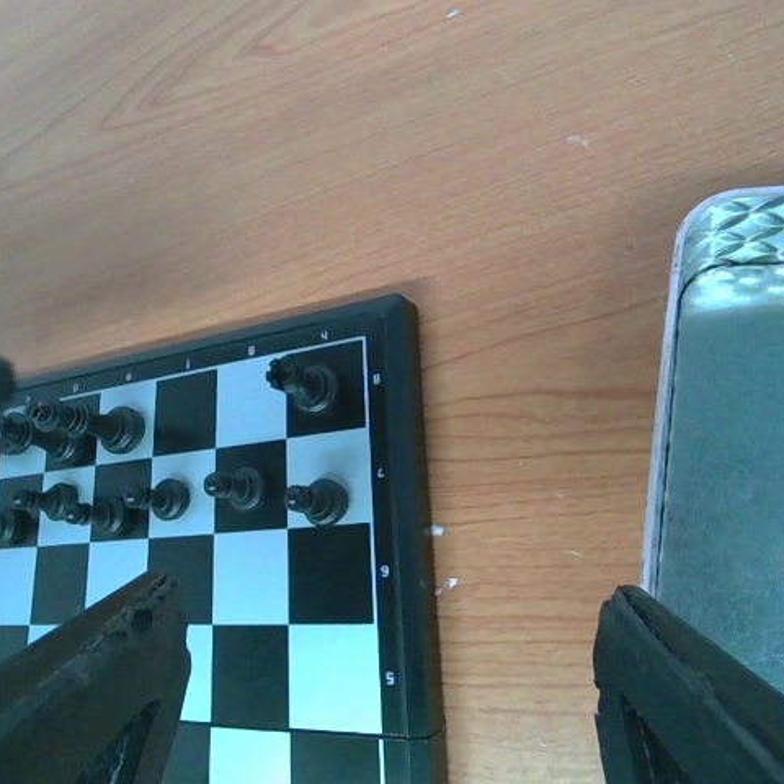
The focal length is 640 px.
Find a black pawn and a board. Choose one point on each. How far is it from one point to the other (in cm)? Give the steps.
Black pawn: at (320, 502), depth ≈ 20.8 cm
Board: at (314, 678), depth ≈ 20.4 cm
Gap across the image ≈ 5.6 cm
Depth gap = 20.8 − 20.4 = 0.4 cm
Distance = √(gap across the image² + depth gap²) = √(5.6² + 0.4²) = 5.6 cm
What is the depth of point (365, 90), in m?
0.271
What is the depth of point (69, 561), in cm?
26.0
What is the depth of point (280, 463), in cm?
22.8
